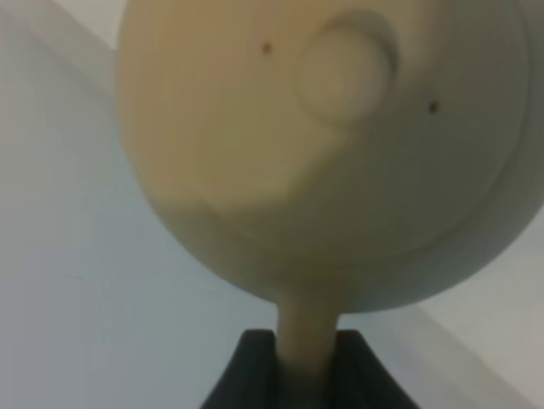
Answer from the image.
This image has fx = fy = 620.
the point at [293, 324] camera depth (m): 0.110
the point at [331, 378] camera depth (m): 0.111
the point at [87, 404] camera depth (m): 0.352
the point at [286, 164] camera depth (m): 0.105
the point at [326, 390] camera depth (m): 0.111
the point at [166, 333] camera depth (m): 0.357
